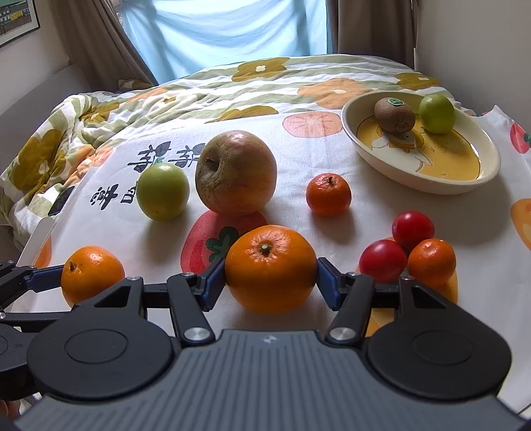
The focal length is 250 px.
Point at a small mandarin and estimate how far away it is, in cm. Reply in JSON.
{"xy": [329, 195], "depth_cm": 19.4}
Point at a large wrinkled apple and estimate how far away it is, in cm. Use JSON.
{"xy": [236, 173], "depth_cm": 18.1}
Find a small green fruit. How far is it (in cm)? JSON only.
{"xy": [436, 113], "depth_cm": 24.2}
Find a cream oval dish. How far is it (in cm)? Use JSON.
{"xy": [478, 181], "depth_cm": 16.3}
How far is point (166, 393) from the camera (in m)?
0.035
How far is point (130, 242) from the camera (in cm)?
22.4
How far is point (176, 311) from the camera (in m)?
0.068
